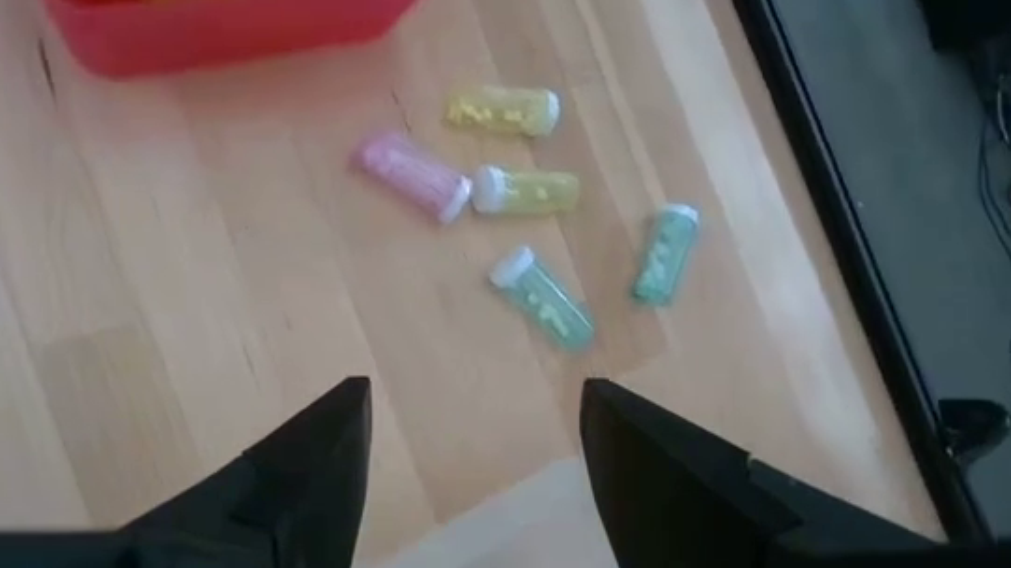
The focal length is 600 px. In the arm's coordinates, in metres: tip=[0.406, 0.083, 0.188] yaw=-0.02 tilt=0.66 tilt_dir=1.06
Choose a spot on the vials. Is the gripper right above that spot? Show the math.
Vials: pixel (546, 303)
Where the gripper would land: (311, 417)
Error right in the image ≈ 0.126 m
Error up in the image ≈ 0.063 m
Image right, in the arm's axes = (cos(yaw), sin(yaw)) = (cos(-0.02), sin(-0.02)) = (1.000, -0.020)
Image up, in the arm's axes = (-sin(yaw), cos(yaw)) = (0.020, 1.000)
Move = error right × image right + error up × image up = 0.126 × (1.000, -0.020) + 0.063 × (0.020, 1.000) = (0.127, 0.060) m
Target = tip + move = (0.406, 0.083) + (0.127, 0.060) = (0.533, 0.143) m
Length of the move = √(0.127² + 0.060²) = 0.140 m
Lined up (within 0.02 m)? 0.140 ≥ 0.02, so no
